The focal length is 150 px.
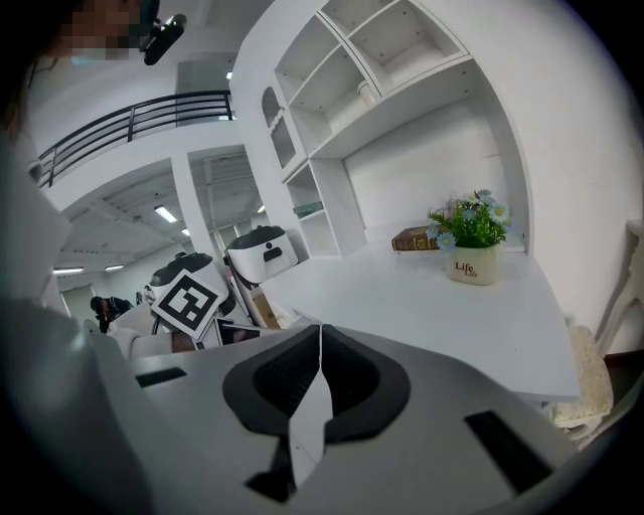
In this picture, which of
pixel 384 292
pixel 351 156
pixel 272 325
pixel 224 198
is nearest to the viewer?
pixel 384 292

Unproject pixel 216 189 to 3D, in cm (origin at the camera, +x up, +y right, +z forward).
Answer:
(147.5, -237.4, 286.3)

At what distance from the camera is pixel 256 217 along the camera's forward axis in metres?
4.559

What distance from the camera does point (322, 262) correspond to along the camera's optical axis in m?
0.805

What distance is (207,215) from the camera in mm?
3481

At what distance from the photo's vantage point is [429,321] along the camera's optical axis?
223 mm

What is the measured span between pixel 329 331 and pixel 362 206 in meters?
0.822

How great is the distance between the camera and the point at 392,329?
0.243 m

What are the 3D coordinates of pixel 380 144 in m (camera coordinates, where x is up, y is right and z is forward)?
(0.519, 0.273, 0.594)

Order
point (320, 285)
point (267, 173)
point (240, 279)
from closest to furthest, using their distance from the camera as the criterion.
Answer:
point (320, 285) < point (240, 279) < point (267, 173)

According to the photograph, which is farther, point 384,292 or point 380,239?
point 380,239

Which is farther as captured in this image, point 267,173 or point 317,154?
point 267,173

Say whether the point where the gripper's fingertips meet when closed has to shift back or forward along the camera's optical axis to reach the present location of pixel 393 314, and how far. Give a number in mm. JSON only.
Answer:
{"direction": "forward", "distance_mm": 171}

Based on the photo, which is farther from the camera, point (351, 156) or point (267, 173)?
point (267, 173)

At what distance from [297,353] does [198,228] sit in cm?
200.2

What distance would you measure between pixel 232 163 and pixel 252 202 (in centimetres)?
170.2

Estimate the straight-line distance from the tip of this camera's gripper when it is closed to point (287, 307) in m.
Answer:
0.433

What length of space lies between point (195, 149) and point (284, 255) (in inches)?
73.31

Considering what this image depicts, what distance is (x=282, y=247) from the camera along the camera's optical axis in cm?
127.7

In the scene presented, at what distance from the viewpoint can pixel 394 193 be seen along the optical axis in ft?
2.137

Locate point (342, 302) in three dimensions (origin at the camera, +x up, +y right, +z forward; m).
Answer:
(-0.123, 0.052, 0.384)

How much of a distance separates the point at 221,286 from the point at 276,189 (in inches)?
41.83

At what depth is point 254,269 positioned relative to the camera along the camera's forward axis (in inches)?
44.28

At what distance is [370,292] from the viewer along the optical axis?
383 mm

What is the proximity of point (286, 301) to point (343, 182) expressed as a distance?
651 mm

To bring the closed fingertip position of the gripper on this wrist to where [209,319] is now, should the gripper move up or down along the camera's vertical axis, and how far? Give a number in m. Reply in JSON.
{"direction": "down", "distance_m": 0.021}

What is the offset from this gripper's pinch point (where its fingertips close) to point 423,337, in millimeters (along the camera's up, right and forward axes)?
(-80, 169, 95)
